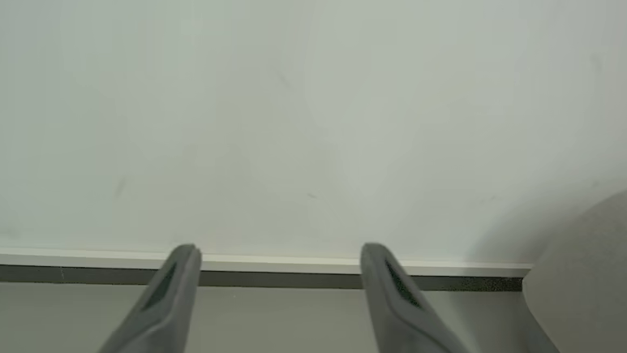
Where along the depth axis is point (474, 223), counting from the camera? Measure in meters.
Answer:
Somewhere near 0.693 meters.
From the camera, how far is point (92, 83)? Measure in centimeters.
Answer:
It's about 42.4 centimeters away.
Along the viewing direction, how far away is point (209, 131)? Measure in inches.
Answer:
Looks like 19.3 inches.
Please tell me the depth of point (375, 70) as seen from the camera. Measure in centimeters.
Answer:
49.7 centimeters or so.
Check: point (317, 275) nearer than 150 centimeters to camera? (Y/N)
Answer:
Y
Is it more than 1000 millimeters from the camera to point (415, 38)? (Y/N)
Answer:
N
